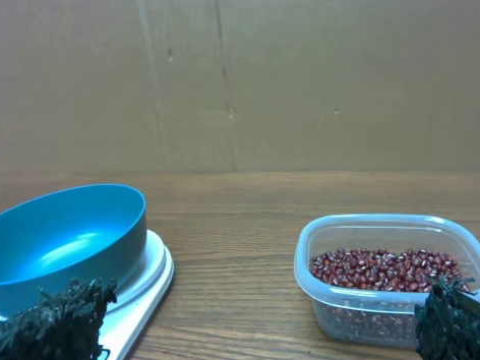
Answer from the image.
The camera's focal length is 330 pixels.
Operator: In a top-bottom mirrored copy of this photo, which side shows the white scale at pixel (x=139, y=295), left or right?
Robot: Left.
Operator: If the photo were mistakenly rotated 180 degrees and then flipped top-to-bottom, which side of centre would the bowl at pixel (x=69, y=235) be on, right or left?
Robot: Right.
